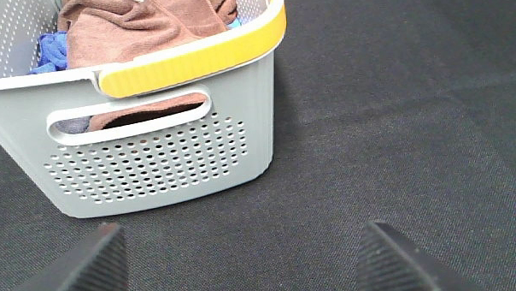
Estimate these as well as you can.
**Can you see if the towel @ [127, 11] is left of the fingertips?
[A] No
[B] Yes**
B

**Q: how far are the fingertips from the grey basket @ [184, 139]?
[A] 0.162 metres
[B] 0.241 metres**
B

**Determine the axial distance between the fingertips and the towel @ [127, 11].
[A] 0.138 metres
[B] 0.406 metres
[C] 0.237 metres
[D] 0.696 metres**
B

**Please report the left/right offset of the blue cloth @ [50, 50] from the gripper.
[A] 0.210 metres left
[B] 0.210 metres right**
A

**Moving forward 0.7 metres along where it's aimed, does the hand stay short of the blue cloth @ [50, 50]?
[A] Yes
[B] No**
B

